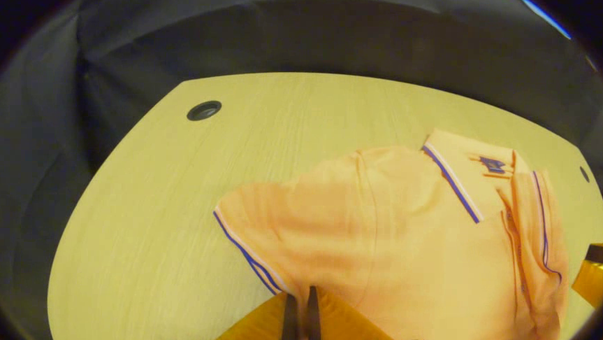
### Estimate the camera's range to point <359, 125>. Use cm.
27.7 cm.

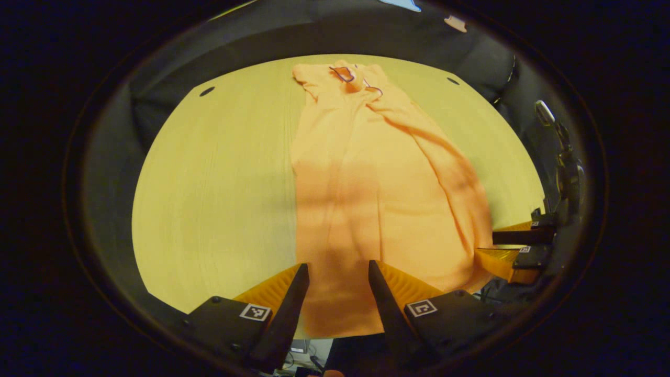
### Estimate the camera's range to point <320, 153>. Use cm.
20.9 cm.

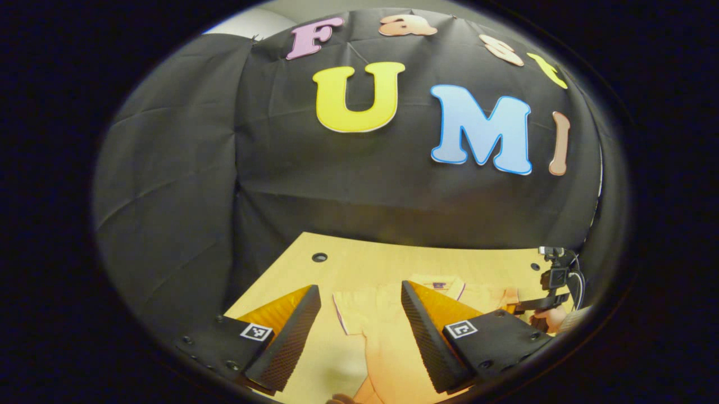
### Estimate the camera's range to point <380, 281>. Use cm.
51.9 cm.

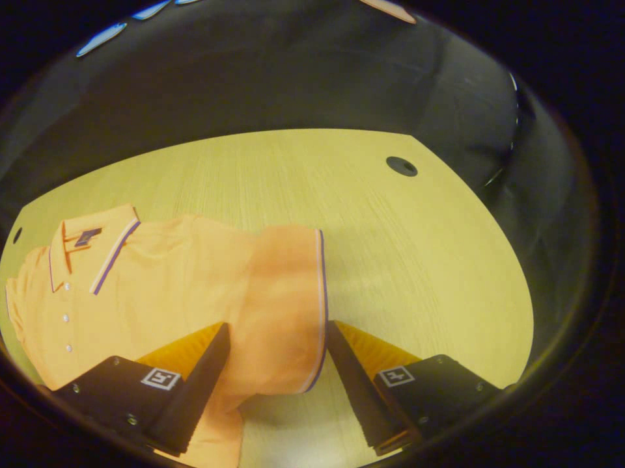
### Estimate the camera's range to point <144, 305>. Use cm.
13.2 cm.

